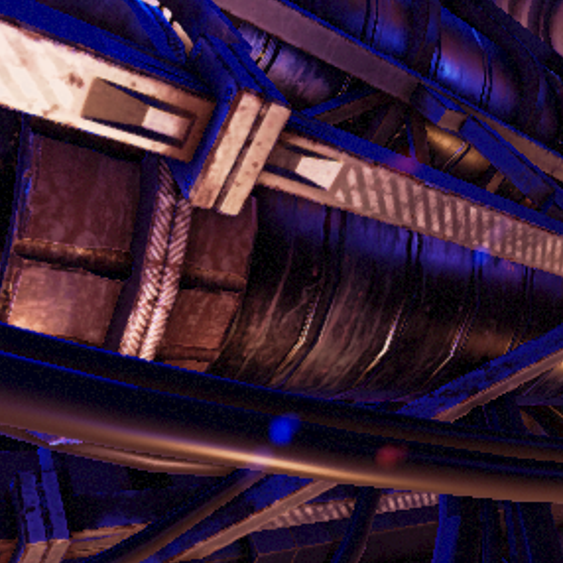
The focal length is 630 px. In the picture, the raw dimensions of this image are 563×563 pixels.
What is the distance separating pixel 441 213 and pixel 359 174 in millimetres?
442

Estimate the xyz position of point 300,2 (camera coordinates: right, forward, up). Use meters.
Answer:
(0.17, 4.50, 1.88)

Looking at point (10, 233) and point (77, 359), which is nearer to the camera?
point (77, 359)

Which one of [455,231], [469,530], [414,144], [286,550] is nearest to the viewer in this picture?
[455,231]

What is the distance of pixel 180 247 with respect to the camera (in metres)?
2.09

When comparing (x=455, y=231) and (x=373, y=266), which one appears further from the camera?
(x=373, y=266)

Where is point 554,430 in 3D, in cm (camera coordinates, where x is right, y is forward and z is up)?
(260, 554, -141)

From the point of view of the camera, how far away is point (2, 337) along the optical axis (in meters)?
1.55

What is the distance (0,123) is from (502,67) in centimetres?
503

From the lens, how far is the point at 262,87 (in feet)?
5.76

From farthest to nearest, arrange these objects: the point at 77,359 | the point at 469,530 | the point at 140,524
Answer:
the point at 140,524 → the point at 469,530 → the point at 77,359

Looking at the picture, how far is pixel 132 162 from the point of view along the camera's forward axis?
210 cm

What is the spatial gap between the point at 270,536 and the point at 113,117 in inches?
198

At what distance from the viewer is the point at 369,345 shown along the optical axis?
9.52 ft

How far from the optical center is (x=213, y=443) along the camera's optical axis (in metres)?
1.34

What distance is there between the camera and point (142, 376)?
1643 millimetres

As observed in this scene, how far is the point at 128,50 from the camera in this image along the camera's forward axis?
171cm

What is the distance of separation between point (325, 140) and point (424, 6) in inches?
136

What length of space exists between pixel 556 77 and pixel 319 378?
17.1 feet

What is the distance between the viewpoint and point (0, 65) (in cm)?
154

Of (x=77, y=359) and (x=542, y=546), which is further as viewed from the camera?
(x=542, y=546)

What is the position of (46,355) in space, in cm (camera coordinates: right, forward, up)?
(-52, 157, -18)

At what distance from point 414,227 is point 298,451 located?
1.18 m
